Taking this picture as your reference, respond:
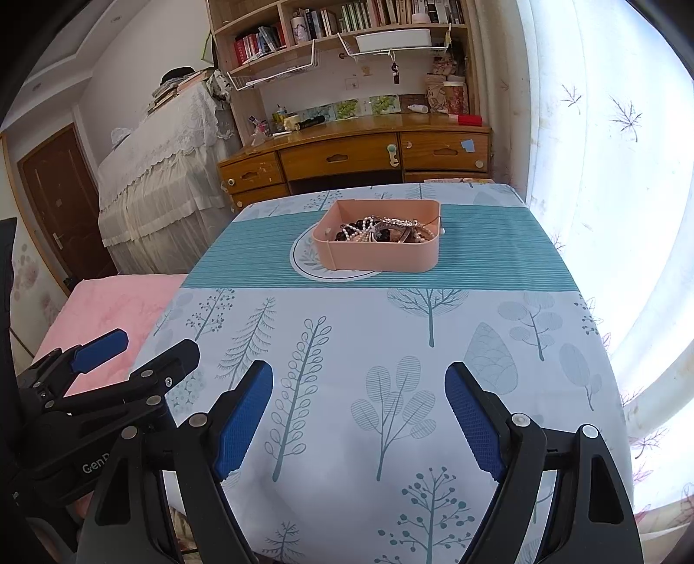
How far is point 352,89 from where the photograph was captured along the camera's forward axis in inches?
44.55

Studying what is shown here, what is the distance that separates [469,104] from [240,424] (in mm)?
1383

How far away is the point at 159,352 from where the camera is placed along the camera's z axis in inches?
12.89

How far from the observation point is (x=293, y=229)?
1.631ft

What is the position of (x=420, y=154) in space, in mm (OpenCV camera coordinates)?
(234, -539, 869)

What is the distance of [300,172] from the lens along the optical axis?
3.341ft

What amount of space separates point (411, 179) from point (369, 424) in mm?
953

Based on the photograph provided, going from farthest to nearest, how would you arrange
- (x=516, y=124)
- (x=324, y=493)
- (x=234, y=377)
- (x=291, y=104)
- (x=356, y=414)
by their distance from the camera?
(x=291, y=104) → (x=516, y=124) → (x=234, y=377) → (x=356, y=414) → (x=324, y=493)

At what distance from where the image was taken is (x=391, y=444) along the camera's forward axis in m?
0.203

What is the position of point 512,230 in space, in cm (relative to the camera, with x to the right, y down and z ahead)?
(25.8, -11.5, 38.1)

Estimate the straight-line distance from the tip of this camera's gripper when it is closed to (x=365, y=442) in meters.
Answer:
0.118

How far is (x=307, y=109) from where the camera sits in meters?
1.238

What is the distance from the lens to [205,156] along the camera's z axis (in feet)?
3.458

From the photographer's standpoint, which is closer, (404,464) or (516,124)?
(404,464)

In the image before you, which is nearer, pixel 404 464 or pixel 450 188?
pixel 404 464

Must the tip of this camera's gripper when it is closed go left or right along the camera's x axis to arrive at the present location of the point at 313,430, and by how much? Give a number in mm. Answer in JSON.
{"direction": "left", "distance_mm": 43}

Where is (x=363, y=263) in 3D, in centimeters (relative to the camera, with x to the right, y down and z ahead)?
(0.7, -4.8, 35.9)

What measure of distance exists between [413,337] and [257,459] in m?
0.203

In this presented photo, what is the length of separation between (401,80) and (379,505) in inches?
63.14

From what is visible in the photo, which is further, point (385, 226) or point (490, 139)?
point (490, 139)

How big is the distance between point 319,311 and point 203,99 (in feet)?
4.541

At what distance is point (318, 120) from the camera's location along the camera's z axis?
122.7cm

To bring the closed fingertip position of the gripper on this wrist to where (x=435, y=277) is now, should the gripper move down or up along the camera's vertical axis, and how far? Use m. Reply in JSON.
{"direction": "up", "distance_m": 0.064}

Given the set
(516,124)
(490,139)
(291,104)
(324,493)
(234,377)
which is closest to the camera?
(324,493)

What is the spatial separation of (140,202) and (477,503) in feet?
6.166

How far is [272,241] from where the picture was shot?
479mm

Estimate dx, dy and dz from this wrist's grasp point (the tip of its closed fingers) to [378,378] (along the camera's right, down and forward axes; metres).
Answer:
(0.018, 0.041, 0.122)
